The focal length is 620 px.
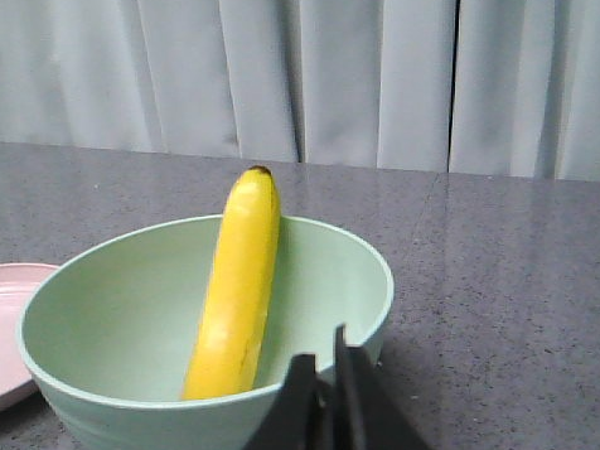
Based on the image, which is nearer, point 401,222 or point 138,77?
point 401,222

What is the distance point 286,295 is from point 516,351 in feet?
0.55

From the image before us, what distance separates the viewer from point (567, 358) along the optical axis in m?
0.42

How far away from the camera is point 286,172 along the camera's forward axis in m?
0.81

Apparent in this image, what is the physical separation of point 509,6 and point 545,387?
44.8cm

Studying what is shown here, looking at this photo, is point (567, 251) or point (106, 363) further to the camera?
point (567, 251)

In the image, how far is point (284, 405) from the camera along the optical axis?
9.2 cm

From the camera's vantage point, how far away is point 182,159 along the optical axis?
2.871 ft

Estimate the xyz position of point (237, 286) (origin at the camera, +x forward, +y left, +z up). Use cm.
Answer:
(38.1, 3.8, -3.8)

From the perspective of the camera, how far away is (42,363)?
0.32 meters

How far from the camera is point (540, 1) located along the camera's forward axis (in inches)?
26.11

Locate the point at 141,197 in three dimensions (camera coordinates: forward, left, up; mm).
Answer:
(744, 188, 33)

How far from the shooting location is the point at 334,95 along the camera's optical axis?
2.578 ft

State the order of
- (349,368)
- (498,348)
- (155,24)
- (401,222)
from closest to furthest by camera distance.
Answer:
1. (349,368)
2. (498,348)
3. (401,222)
4. (155,24)

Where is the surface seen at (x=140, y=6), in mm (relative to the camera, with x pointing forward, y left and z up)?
(808, 204, 279)

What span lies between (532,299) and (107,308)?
1.062 ft

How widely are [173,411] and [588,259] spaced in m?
0.43

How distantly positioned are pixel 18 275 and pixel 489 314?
0.39m

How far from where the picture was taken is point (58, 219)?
27.41 inches

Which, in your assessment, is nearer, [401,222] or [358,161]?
[401,222]

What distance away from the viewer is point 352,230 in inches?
24.97

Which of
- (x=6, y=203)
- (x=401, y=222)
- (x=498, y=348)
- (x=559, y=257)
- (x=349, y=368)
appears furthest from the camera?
(x=6, y=203)

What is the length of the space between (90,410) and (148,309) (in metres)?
0.15
